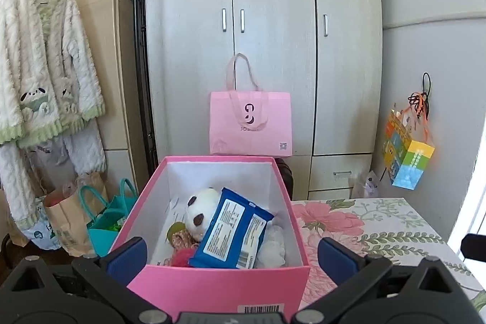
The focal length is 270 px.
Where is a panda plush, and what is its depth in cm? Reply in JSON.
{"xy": [199, 208], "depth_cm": 36.3}
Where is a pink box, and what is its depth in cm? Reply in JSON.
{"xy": [226, 288], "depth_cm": 23.8}
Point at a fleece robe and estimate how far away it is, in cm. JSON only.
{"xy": [36, 74], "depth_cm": 69.8}
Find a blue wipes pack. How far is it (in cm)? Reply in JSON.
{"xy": [232, 233], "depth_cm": 33.5}
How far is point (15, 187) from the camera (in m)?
0.726
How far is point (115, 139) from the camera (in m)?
1.215
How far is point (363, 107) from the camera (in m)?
1.099
